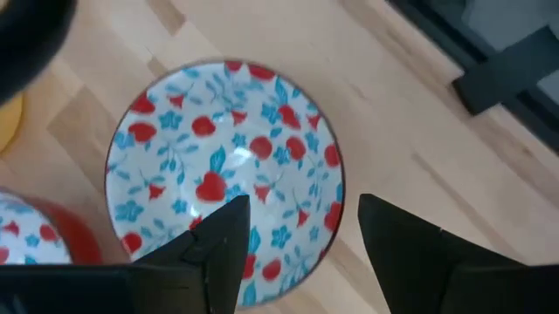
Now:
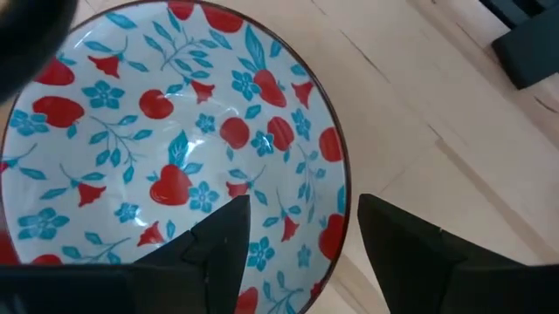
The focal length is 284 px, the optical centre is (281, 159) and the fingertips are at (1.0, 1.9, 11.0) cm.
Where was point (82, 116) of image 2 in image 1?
[155, 135]
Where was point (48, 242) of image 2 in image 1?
[133, 223]
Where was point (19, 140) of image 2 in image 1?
[118, 152]
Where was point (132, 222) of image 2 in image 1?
[183, 213]
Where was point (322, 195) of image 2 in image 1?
[327, 191]
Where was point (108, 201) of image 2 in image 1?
[168, 197]
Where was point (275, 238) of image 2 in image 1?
[292, 225]
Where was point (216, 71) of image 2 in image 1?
[250, 104]
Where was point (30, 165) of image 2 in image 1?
[122, 169]
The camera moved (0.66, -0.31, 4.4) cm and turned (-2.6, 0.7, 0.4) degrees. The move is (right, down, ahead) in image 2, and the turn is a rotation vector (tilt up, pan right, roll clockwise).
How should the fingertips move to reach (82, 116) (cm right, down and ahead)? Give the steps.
Match in image 1: (155, 135)
Lens distortion: small
With the camera's turn undone = (155, 135) rotated by (2.6, -0.7, -0.4) degrees = (150, 123)
Parallax in x = 150 - 82 = 68 px
Pixels from centre = 150 - 281 = -131 px
Depth = (focal length * move right - pixels from centre * move ahead) / parallax = (284 * 0.66 - (-131) * 4.4) / 68 = (187.44 - (-576.4)) / 68 = 763.84 / 68 = 11.2 cm
Right of the camera ~ -8.0 cm
Down from the camera ~ -1.7 cm
From the fingertips = (right, down, depth) - fingertips = (-8.0, -1.7, 11.2) - (1.0, 1.9, 11.0) = (-9.0, -3.6, 0.2) cm
Between the fingers? no
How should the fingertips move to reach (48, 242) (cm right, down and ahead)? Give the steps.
Match in image 1: (133, 223)
Lens distortion: small
With the camera's turn undone = (133, 223) rotated by (2.6, -0.7, -0.4) degrees = (130, 211)
Parallax in x = 130 - 48 = 82 px
Pixels from centre = 130 - 281 = -151 px
Depth = (focal length * move right - pixels from centre * move ahead) / parallax = (284 * 0.66 - (-151) * 4.4) / 82 = (187.44 - (-664.4)) / 82 = 851.84 / 82 = 10.4 cm
Right of the camera ~ -8.7 cm
Down from the camera ~ 3.1 cm
From the fingertips = (right, down, depth) - fingertips = (-8.7, 3.1, 10.4) - (1.0, 1.9, 11.0) = (-9.7, 1.2, -0.6) cm
Between the fingers? no
